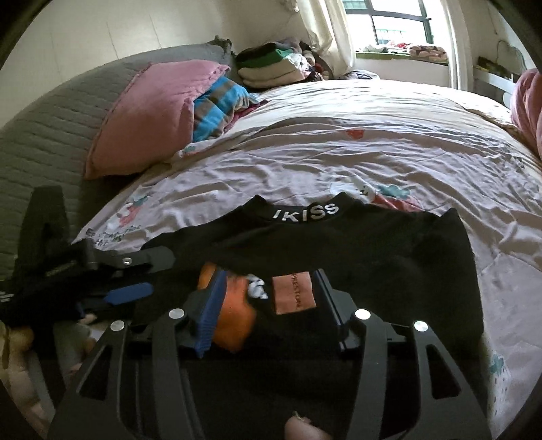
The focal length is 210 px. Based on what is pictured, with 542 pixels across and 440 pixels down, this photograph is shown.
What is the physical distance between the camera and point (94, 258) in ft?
0.260

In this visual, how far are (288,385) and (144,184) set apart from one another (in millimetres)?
601

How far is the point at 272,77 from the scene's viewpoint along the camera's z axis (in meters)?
1.347

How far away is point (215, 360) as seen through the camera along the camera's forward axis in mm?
164

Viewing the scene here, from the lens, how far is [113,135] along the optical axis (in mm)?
519

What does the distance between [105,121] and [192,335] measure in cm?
89.2

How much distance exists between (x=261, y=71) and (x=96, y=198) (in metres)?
1.461

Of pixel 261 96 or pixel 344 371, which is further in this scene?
pixel 261 96

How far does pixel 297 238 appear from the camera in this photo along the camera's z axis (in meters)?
0.260

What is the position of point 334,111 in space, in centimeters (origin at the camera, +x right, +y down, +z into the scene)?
(22.8, -38.5, 62.6)

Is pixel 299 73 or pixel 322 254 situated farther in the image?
pixel 299 73

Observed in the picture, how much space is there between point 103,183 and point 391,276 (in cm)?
86.5

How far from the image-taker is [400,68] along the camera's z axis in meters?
1.563

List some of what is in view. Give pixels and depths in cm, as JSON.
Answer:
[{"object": "bed", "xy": [390, 142], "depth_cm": 37.2}, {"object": "striped blue blanket", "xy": [217, 105], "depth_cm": 64.4}, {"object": "pink pillow", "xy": [149, 118], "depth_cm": 50.3}]

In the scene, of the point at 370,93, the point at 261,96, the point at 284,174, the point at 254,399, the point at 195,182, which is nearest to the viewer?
the point at 254,399

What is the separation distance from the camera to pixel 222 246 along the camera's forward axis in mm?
282

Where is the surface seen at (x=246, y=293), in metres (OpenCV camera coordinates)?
(-0.024, 0.075, 0.208)

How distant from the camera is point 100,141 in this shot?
1.731ft
